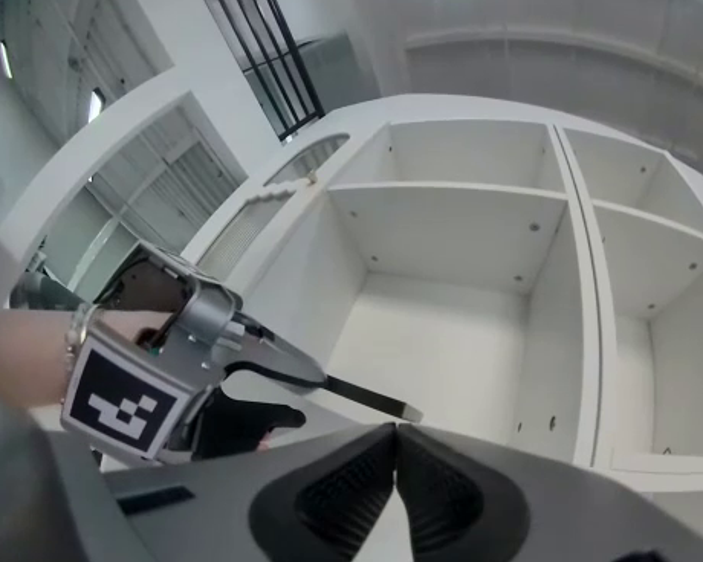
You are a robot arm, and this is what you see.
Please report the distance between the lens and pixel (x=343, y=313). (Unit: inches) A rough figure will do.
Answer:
20 in, roughly.
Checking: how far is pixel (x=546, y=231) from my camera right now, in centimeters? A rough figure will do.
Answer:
I'd say 26 cm.
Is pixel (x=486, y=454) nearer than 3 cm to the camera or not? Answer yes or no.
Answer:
no
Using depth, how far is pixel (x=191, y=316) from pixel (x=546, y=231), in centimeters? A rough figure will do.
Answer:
Around 42 cm.
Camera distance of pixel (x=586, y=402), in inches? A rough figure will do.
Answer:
I'd estimate 4 in.
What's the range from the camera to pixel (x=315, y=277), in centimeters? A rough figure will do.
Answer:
Maybe 43 cm.
